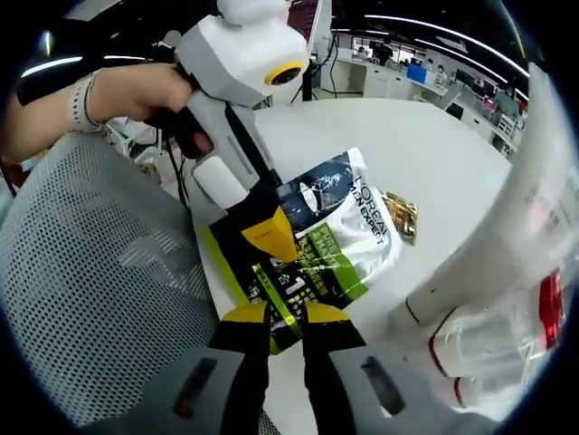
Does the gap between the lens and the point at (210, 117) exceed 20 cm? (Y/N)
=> N.
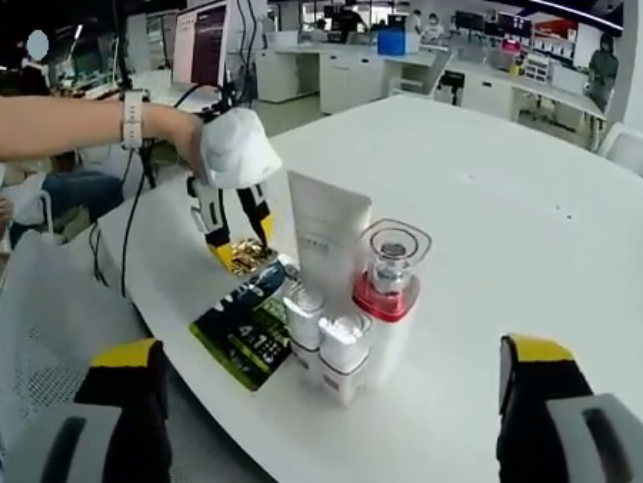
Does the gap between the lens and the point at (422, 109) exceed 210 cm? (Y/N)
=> N.
